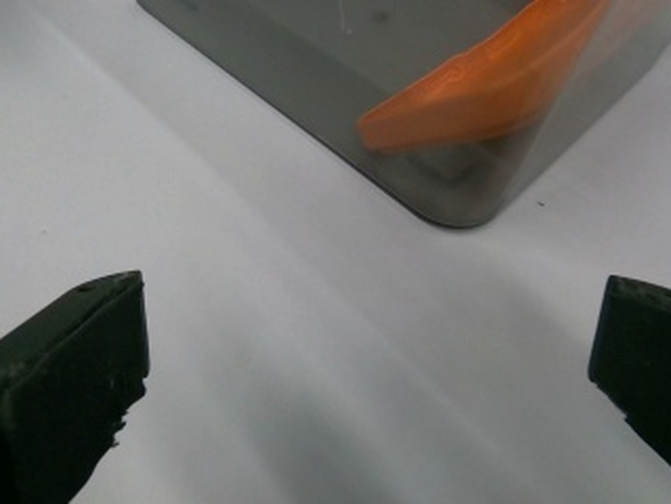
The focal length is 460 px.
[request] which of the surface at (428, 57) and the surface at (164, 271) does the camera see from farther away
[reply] the surface at (428, 57)
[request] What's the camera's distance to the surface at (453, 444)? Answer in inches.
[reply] 5.0 in
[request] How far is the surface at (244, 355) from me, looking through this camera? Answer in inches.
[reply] 5.5 in
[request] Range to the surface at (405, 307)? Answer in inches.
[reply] 5.9 in
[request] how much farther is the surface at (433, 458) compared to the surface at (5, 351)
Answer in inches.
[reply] 2.6 in
